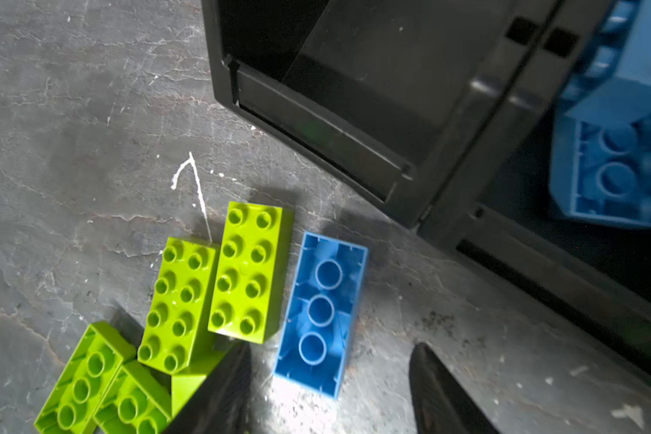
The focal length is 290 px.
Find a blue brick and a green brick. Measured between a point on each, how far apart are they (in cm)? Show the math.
Blue brick: pixel (316, 341), depth ≈ 13.5 cm
Green brick: pixel (178, 337), depth ≈ 14.8 cm
Gap in the image plane ≈ 7.1 cm
Depth gap = 14.8 - 13.5 = 1.3 cm
Distance = √(gap in the image plane² + depth gap²) = √(7.1² + 1.3²) = 7.2 cm
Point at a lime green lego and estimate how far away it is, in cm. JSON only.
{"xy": [66, 425], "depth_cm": 16.7}
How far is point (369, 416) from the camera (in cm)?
14.2
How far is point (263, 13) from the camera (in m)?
0.139
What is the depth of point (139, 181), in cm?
19.6
